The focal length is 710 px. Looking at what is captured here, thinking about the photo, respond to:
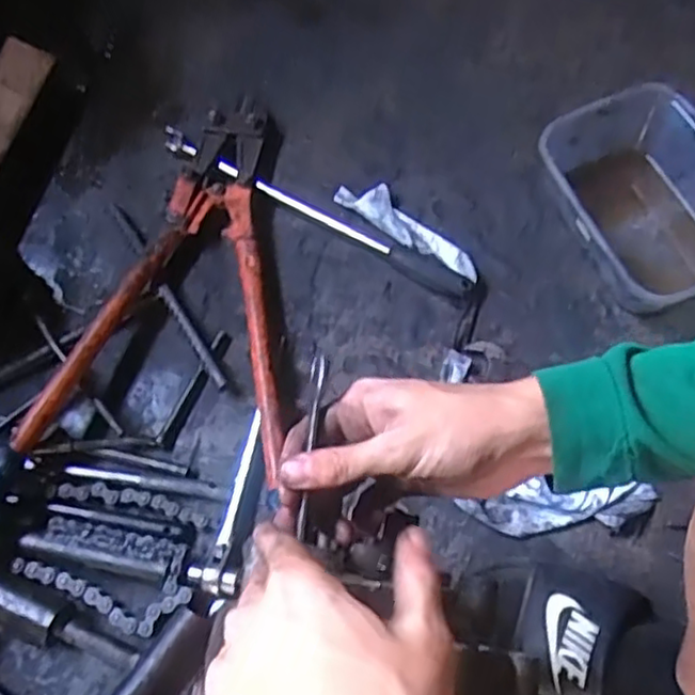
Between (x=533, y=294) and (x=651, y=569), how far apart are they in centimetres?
30.8

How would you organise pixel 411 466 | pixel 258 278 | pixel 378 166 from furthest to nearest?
pixel 378 166, pixel 258 278, pixel 411 466

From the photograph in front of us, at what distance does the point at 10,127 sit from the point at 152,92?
0.656 feet

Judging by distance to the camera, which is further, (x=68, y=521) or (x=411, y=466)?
(x=68, y=521)

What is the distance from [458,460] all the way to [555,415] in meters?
0.055

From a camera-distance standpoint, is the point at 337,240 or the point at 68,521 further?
the point at 337,240

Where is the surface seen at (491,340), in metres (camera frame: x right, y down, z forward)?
(0.153, -0.008, 0.751)

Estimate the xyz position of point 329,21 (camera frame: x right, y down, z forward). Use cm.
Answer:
(-2.3, -41.0, 91.5)

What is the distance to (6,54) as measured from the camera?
85.8 centimetres

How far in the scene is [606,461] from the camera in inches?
14.09

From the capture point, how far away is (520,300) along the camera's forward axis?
77.7cm

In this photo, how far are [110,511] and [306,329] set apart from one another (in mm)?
274

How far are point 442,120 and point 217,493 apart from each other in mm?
512

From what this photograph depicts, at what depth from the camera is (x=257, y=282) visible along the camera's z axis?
2.528ft

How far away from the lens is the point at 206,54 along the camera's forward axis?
95.5 centimetres

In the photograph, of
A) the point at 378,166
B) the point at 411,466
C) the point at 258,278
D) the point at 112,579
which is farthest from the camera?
the point at 378,166

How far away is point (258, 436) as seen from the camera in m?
0.685

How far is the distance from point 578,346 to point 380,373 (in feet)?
0.696

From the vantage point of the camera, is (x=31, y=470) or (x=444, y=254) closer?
(x=31, y=470)

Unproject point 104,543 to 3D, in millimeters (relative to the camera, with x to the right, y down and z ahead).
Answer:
(-229, 185, 664)

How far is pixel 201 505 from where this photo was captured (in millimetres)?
690

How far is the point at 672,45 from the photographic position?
0.941 metres

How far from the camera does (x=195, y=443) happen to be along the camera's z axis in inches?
28.86
